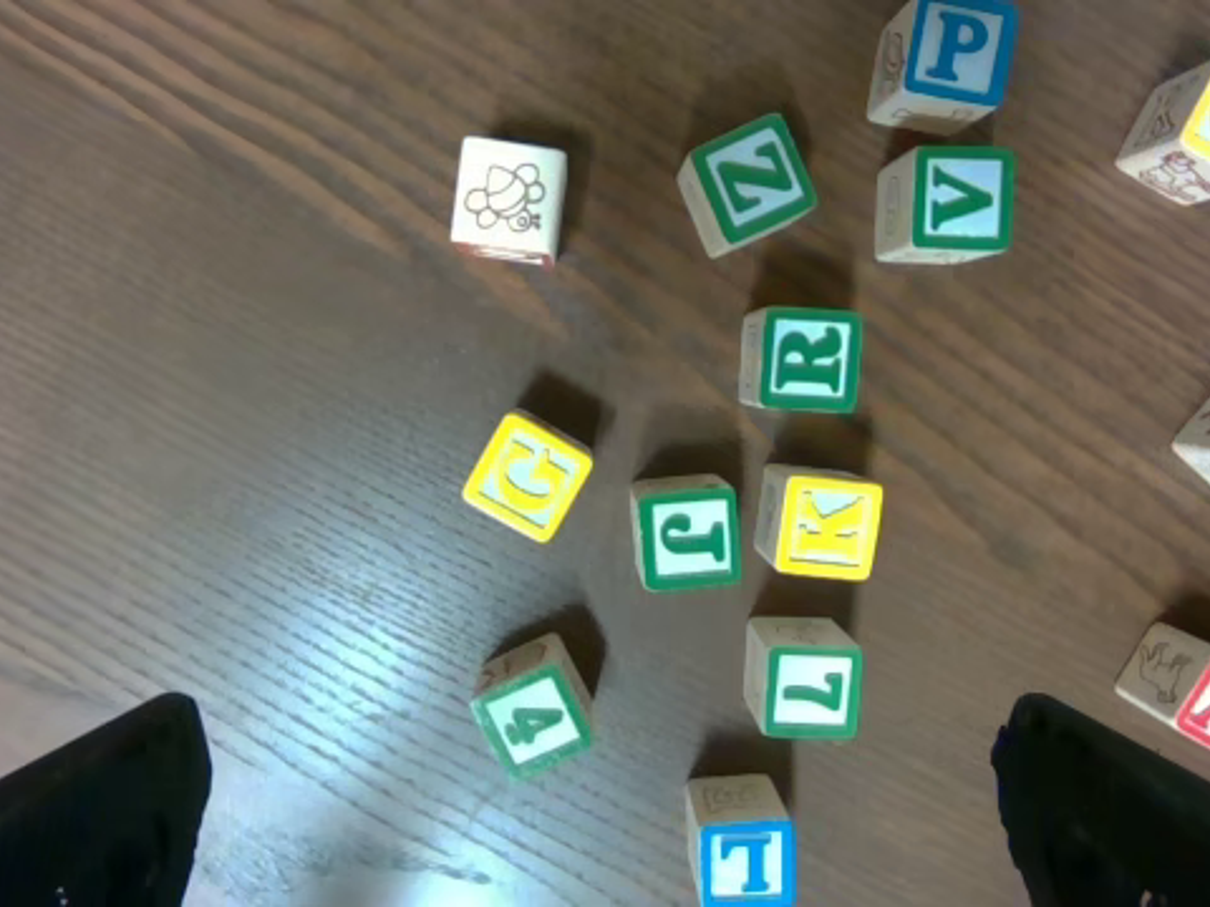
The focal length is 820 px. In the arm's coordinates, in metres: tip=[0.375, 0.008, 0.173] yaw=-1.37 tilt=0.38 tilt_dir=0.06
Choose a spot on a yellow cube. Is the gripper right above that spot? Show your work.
Yellow cube: at (530, 469)
Spot straight below the gripper: (563, 526)
Gap right in the picture ~ -0.010 m
Gap up in the picture ~ 0.016 m
Picture right, in the arm's axes = (cos(yaw), sin(yaw)) = (cos(-1.37), sin(-1.37)) = (0.199, -0.980)
Picture up, in the arm's axes = (-sin(yaw), cos(yaw)) = (0.980, 0.199)
Move = gap right * picture right + gap up * picture up = -0.010 * (0.199, -0.980) + 0.016 * (0.980, 0.199) = (0.014, 0.013) m
New position = tip + move = (0.375, 0.008) + (0.014, 0.013) = (0.389, 0.021) m
Distance to move = sqrt(0.014**2 + 0.013**2) = 0.019 m
Lined up (within 0.02 m)? 0.019 < 0.02, so yes
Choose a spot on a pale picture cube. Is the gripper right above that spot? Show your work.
Pale picture cube: at (515, 175)
Spot straight below the gripper: (563, 526)
Gap right in the picture ~ -0.015 m
Gap up in the picture ~ 0.102 m
Picture right, in the arm's axes = (cos(yaw), sin(yaw)) = (cos(-1.37), sin(-1.37)) = (0.199, -0.980)
Picture up, in the arm's axes = (-sin(yaw), cos(yaw)) = (0.980, 0.199)
Move = gap right * picture right + gap up * picture up = -0.015 * (0.199, -0.980) + 0.102 * (0.980, 0.199) = (0.097, 0.035) m
New position = tip + move = (0.375, 0.008) + (0.097, 0.035) = (0.472, 0.043) m
Distance to move = sqrt(0.097**2 + 0.035**2) = 0.103 m
Lined up (within 0.02 m)? 0.103 >= 0.02, so no
